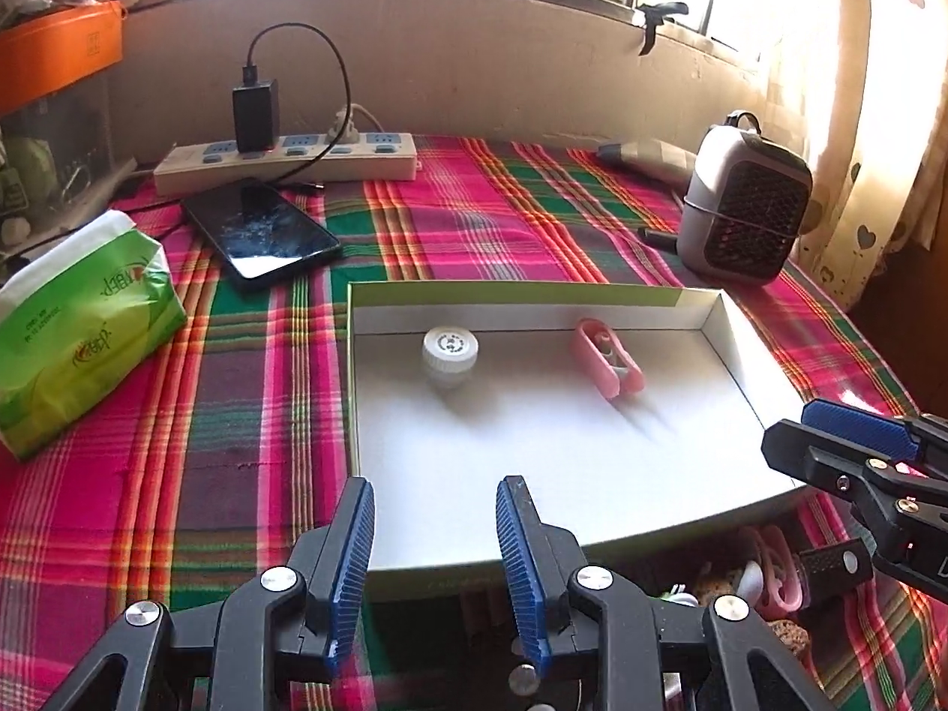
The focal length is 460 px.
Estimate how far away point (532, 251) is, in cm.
33.6
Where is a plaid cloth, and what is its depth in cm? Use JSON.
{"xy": [255, 433], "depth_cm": 20.2}
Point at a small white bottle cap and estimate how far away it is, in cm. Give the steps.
Pixel: (450, 349)
Opposite edges: (450, 326), (450, 388)
Size in pixels = 388 - 326 = 62 px
Actual size ~ 3.1 cm
Distance from the camera = focal length * actual size / size in pixels = 460 * 3.1 / 62 = 23.0 cm
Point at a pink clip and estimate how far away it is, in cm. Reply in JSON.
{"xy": [609, 367], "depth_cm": 22.7}
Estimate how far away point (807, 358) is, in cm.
29.2
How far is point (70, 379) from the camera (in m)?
0.179
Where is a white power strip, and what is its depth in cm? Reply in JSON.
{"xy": [285, 161], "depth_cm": 37.2}
